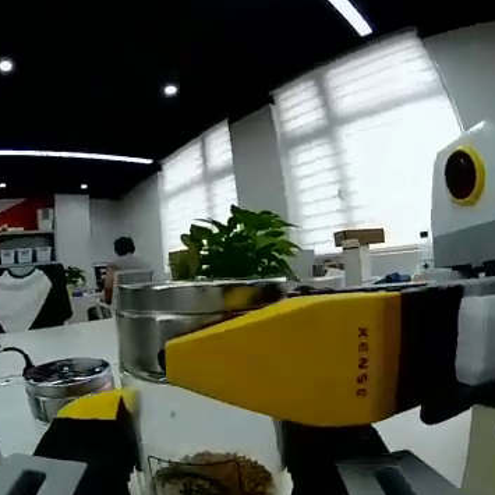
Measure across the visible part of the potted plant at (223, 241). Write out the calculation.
Physical size ~ 36.0 cm
Opposite edges: (182, 243), (288, 240)
Size in pixels = sqrt((288 - 182)**2 + (243 - 240)**2) = 106 px
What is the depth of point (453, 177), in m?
0.099
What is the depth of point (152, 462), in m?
0.074
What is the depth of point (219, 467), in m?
0.068
